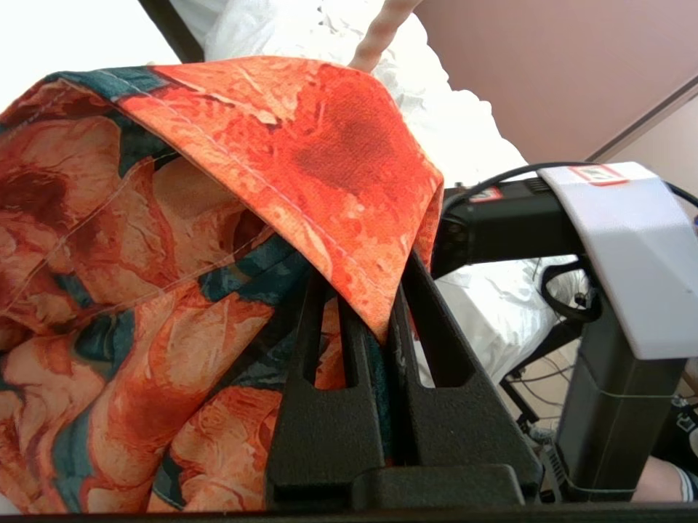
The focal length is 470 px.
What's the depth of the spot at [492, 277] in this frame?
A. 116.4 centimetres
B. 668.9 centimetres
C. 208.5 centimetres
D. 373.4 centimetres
A
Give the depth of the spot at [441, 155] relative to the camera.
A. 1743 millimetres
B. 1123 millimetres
B
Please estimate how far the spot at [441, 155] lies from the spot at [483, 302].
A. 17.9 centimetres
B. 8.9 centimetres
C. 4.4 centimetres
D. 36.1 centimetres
D
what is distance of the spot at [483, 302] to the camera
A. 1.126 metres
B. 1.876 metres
A
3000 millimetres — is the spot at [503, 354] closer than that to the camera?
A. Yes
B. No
A
